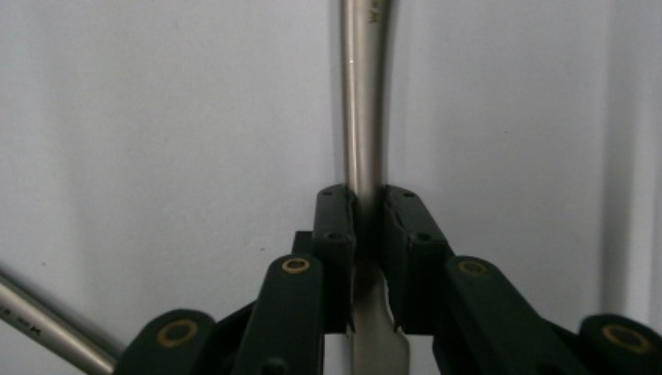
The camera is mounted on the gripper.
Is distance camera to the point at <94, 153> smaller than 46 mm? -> no
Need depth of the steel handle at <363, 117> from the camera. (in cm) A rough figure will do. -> The steel handle at <363, 117> sits about 9 cm away.
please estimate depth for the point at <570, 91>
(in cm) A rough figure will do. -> Looks like 10 cm.
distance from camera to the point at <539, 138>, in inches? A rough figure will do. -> Maybe 4 in.
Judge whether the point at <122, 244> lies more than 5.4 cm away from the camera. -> yes
